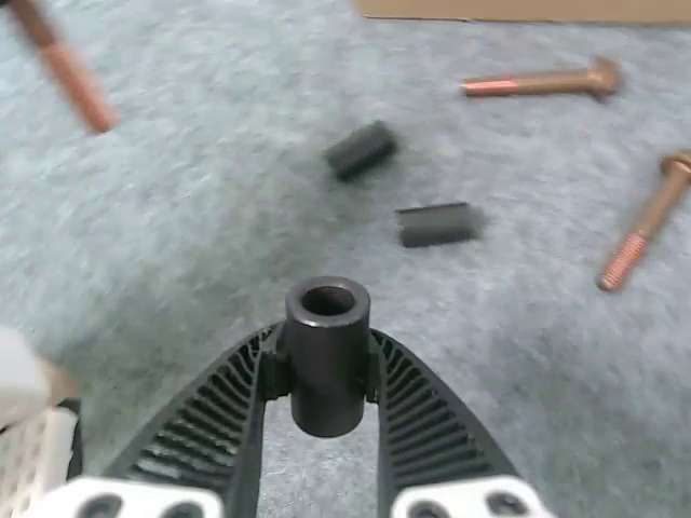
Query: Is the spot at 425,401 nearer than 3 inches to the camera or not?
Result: no
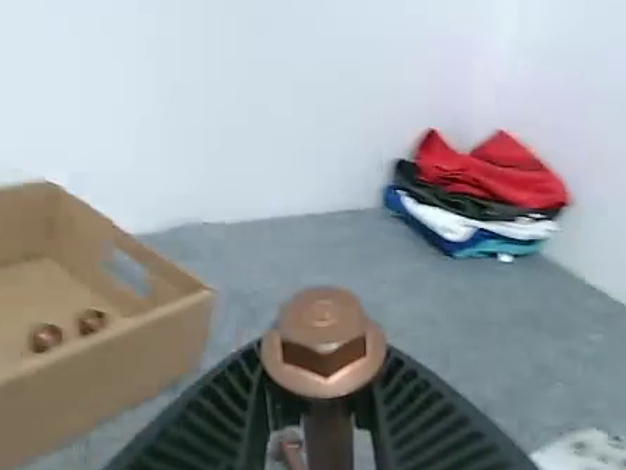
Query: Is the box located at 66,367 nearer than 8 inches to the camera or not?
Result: no
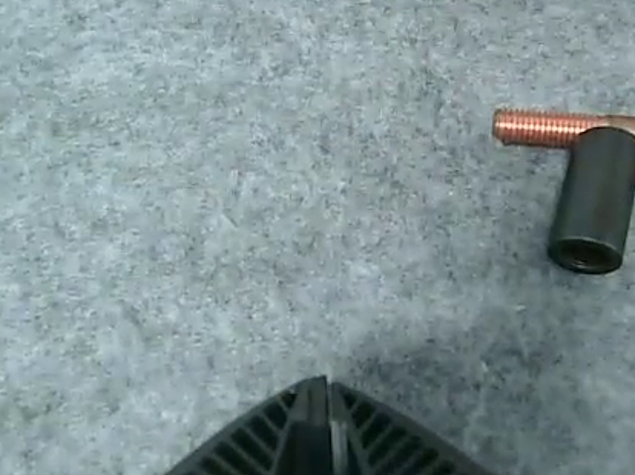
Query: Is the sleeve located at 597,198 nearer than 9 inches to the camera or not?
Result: yes
